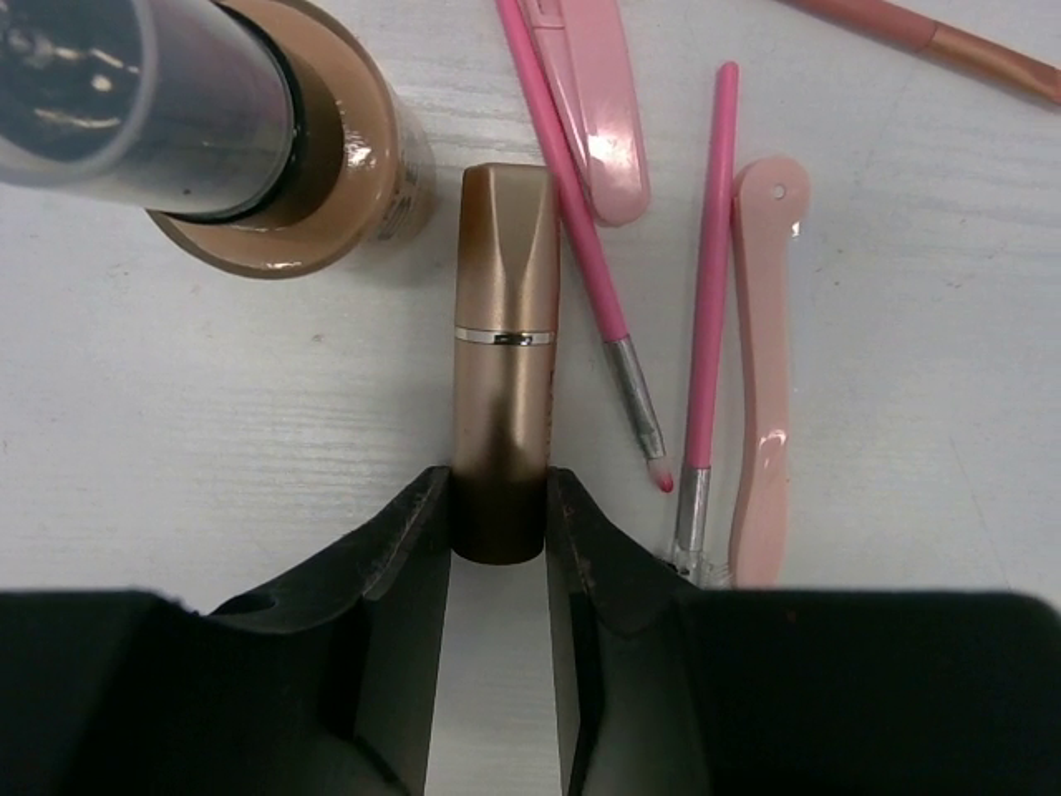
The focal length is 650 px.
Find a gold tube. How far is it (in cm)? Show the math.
Pixel: (509, 223)
Opposite edges: (497, 563), (512, 165)
Size in the image = √((512 - 497)² + (563 - 165)²) = 398 px
Physical size ≈ 7.8 cm
Distance = focal length × physical size / size in the image = 650 × 7.8 / 398 = 12.7 cm
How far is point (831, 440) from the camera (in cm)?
15.0
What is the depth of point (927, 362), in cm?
14.7
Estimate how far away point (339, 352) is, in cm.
14.0
